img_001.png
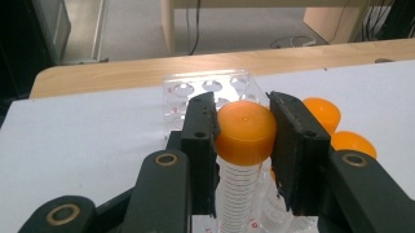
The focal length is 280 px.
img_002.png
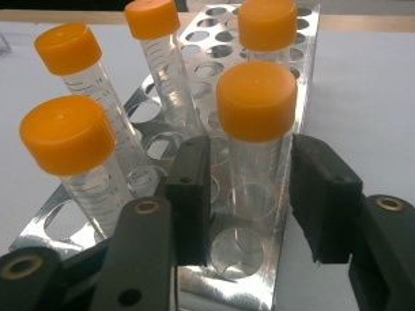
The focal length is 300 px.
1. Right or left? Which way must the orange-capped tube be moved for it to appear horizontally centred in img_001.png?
left
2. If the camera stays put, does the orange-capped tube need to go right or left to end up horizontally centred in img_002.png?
right
